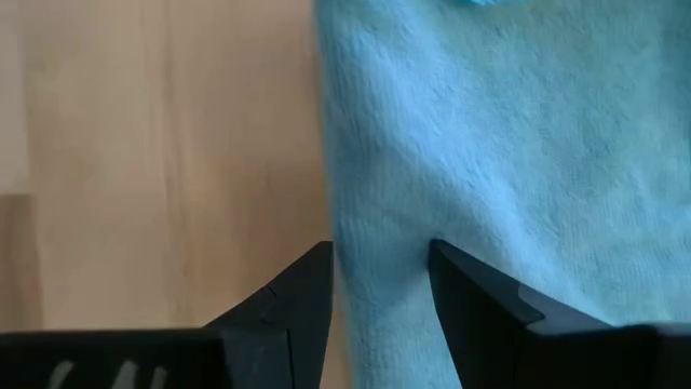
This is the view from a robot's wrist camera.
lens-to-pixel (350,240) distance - 110 millimeters.
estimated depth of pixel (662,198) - 125 millimeters.
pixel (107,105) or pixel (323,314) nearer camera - Pixel (323,314).
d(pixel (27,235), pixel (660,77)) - 218 millimeters.
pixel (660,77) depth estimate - 123 millimeters.
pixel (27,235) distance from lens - 107 millimeters.
